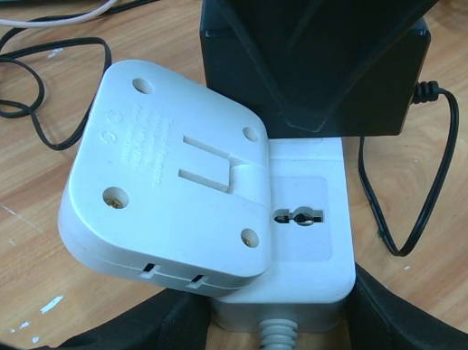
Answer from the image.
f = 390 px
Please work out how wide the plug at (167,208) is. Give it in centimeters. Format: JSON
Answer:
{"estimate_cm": 5.3}
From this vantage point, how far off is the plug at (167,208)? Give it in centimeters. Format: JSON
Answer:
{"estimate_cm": 9.6}
